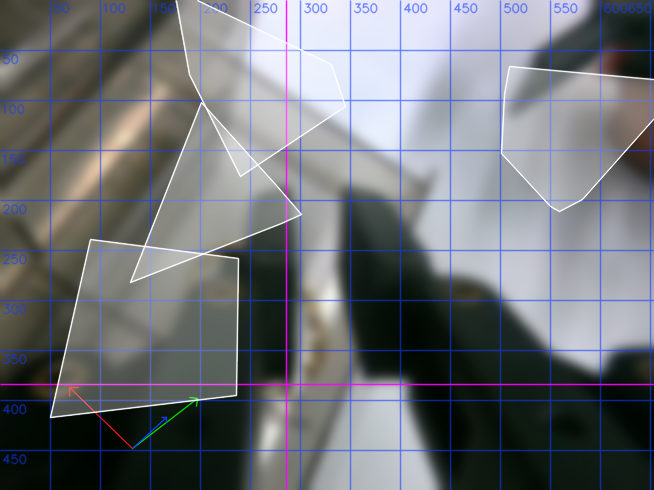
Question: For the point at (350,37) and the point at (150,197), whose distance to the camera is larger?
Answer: The point at (350,37).

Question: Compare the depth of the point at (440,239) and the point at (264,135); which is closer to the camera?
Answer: The point at (264,135).

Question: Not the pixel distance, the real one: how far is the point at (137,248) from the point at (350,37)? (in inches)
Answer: 6.6 inches.

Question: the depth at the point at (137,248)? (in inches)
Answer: 5.2 inches.

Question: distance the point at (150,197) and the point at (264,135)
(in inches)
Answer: 1.8 inches.

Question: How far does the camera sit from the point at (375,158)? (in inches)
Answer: 5.2 inches.

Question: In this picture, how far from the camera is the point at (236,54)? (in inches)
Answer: 4.9 inches.

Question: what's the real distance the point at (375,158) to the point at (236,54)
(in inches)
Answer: 2.0 inches.

